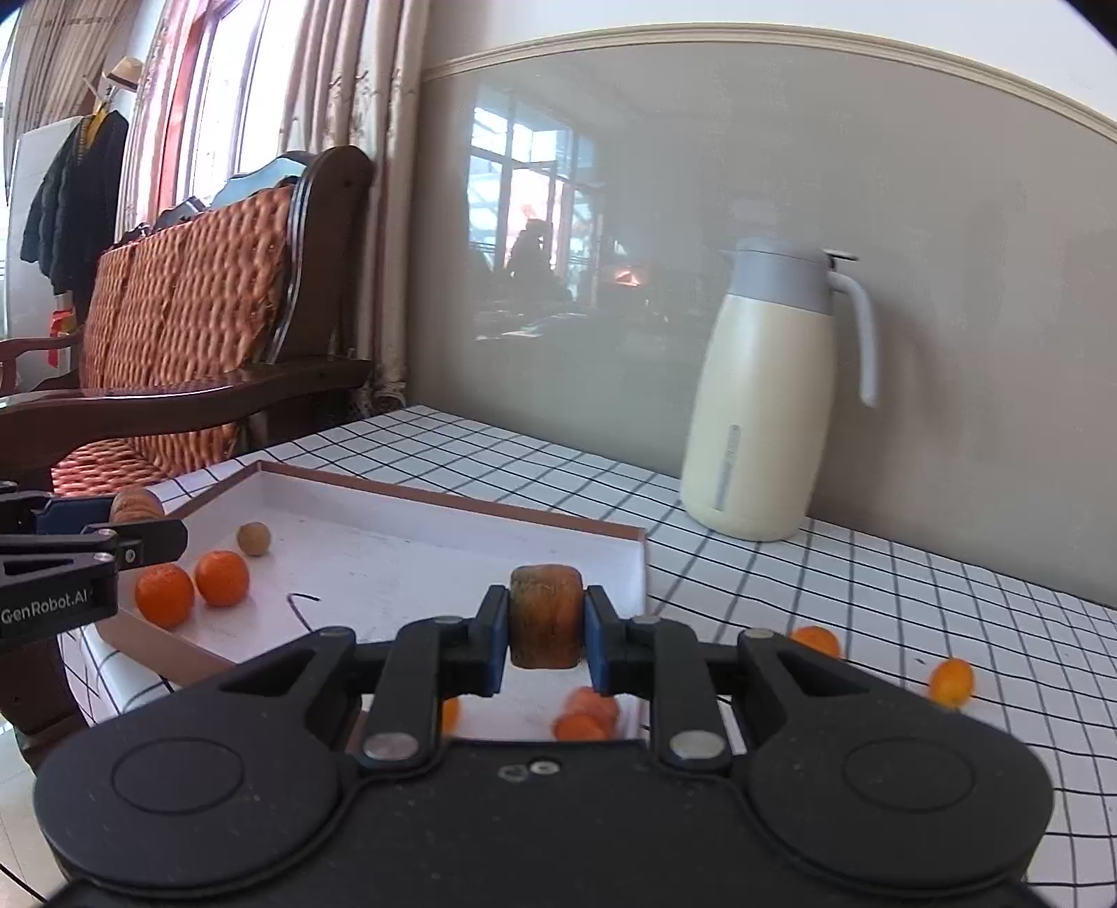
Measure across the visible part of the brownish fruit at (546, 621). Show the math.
True size ≈ 2.8 cm
Endpoints: (546, 565), (546, 668)
Size in pixels = 668 − 565 = 103 px
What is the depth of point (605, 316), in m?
0.627
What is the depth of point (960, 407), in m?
0.429
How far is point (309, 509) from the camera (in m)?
0.411
